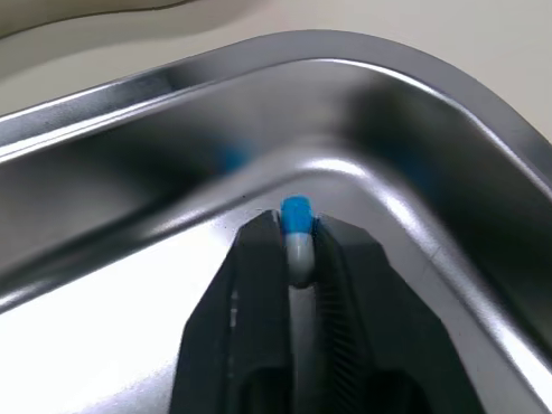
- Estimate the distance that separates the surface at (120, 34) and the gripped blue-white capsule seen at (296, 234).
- I'd say 95 mm.
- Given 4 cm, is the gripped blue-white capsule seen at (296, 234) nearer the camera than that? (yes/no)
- no
